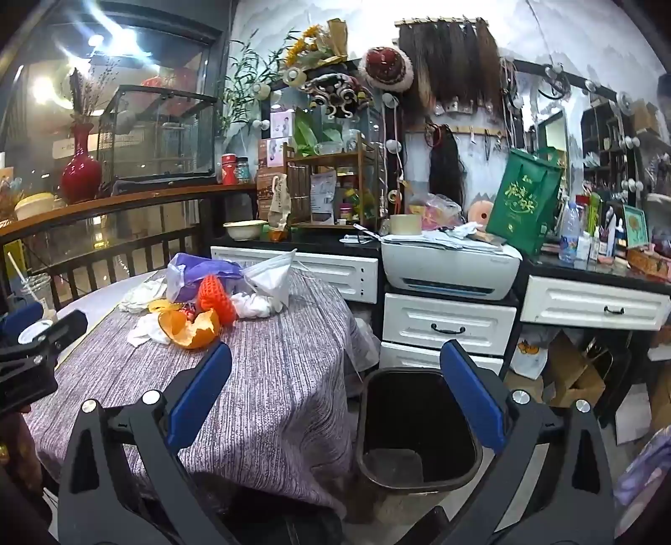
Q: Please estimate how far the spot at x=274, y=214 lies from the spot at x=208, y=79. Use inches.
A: About 52.7 inches apart.
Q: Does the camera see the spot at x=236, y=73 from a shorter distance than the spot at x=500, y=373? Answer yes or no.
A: no
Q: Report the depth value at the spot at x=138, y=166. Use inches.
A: Looks like 34.8 inches.
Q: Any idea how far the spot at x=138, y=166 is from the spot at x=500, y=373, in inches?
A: Approximately 68.2 inches.
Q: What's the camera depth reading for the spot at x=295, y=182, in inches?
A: Around 43.6 inches.
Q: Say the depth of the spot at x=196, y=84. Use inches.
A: That's 54.6 inches.
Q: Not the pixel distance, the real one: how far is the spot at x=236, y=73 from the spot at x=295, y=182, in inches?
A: Somewhere around 36.7 inches.
